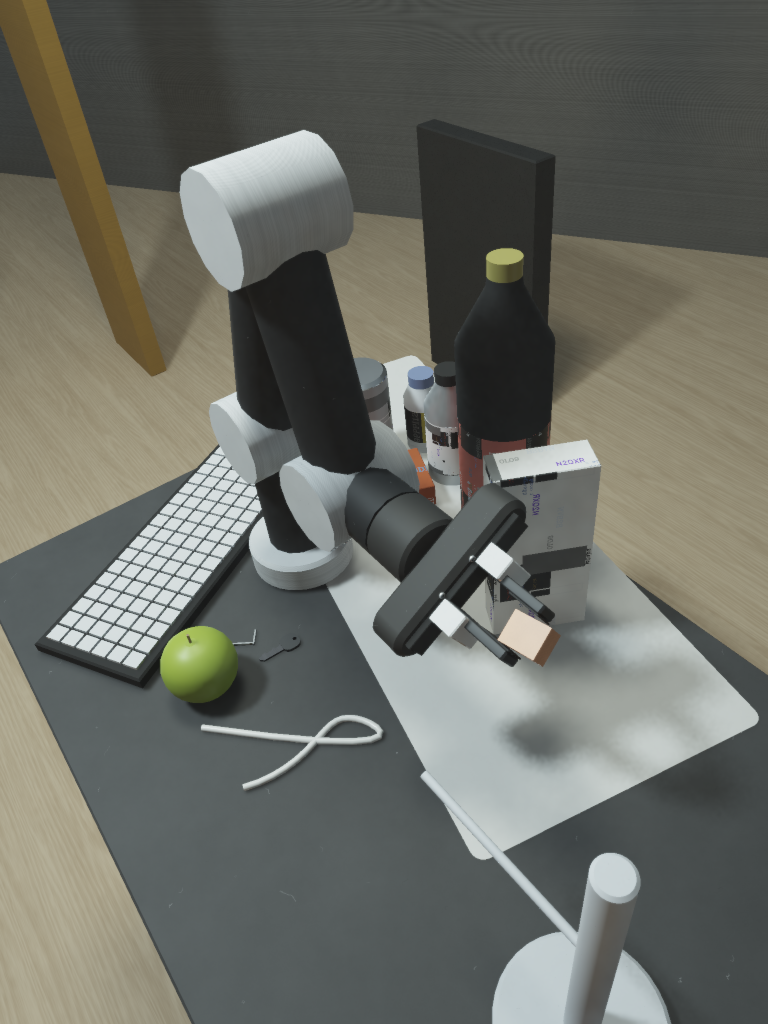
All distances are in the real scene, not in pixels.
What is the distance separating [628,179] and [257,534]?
2514 mm

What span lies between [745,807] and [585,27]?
8.806ft

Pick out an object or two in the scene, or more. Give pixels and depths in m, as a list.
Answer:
- bottle [502,371]: 0.671 m
- keyboard [160,577]: 0.832 m

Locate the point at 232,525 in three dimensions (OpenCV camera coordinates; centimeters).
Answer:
(-16.8, 1.5, 88.4)

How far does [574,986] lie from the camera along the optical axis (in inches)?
17.54

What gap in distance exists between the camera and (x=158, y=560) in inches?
33.50

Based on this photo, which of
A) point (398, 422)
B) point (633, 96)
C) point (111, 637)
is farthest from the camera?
point (633, 96)

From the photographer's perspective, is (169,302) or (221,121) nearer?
(169,302)

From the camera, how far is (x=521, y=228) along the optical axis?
187.7 centimetres

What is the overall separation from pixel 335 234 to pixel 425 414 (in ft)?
1.143

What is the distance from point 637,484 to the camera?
1973mm

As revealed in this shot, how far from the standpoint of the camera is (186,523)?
891 millimetres

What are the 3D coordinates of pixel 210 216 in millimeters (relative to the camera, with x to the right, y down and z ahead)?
(-113, -193, 521)

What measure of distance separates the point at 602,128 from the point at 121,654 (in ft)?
8.724

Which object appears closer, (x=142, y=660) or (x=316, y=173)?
(x=316, y=173)

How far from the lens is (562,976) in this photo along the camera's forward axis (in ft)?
1.724

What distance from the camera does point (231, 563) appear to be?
84.4 cm

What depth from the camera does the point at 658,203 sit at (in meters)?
2.818
